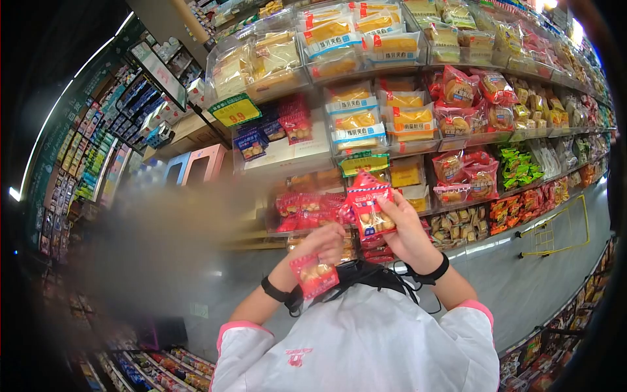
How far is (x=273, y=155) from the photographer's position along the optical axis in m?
0.617

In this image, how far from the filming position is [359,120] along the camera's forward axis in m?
0.486

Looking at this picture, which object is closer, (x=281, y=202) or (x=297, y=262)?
(x=297, y=262)

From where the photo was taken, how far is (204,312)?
4.699 feet

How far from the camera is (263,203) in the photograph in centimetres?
72.4

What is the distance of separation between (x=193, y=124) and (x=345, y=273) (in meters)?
0.813

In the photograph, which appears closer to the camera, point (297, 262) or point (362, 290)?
point (297, 262)

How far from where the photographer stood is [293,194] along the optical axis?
746 millimetres

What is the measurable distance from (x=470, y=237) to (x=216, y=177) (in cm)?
105.4

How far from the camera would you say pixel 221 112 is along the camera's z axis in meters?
0.490

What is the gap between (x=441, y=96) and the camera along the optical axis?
431 mm

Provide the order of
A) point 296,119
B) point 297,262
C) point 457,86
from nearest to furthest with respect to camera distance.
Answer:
point 297,262 < point 457,86 < point 296,119

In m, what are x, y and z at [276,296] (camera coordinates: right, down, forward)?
(-0.078, 0.216, 0.349)

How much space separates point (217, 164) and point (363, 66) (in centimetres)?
60.3

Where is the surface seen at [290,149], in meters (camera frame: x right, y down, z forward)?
(-0.078, -0.113, 0.607)

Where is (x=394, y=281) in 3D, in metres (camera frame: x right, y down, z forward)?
(0.193, 0.237, 0.436)

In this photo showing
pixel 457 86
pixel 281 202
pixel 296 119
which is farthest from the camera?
pixel 281 202

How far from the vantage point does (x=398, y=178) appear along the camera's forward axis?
634mm

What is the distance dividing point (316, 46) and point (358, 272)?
54.2 cm

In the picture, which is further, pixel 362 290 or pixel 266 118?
pixel 266 118

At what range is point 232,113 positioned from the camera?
19.81 inches

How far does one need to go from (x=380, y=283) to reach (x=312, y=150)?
40.5 cm

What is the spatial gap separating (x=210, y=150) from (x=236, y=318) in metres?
0.644
